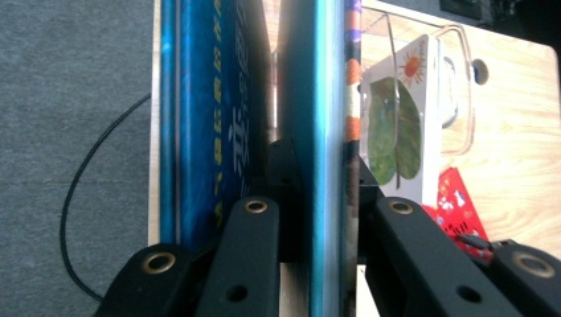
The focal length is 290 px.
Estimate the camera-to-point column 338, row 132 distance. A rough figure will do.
About 3 inches.
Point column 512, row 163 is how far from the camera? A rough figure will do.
About 21 inches.
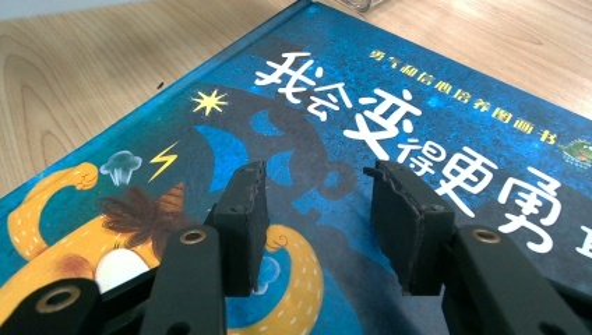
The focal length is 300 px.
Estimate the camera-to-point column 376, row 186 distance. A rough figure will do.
About 4 inches.
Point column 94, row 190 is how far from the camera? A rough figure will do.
About 5 inches.
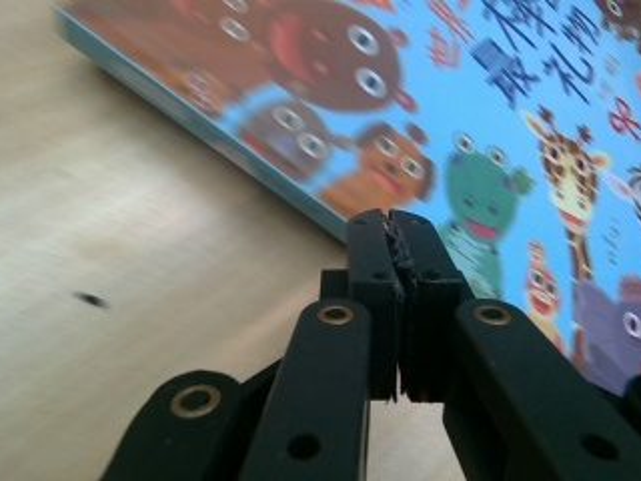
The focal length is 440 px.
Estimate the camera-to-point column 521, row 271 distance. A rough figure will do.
About 6 inches.
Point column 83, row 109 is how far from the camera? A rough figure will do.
About 5 inches.
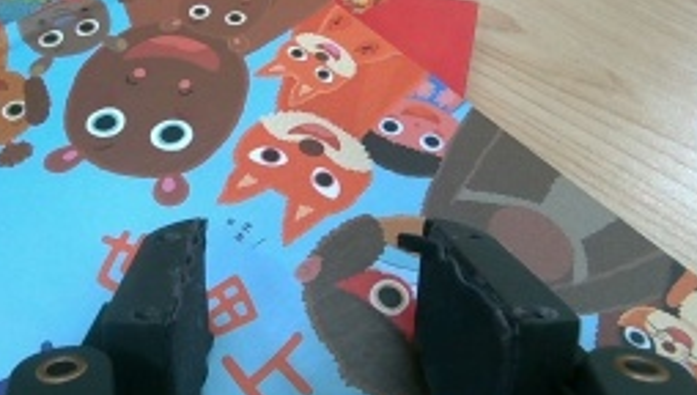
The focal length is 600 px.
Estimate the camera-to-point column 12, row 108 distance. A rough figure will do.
About 5 inches.
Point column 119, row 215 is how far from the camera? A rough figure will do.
About 5 inches.
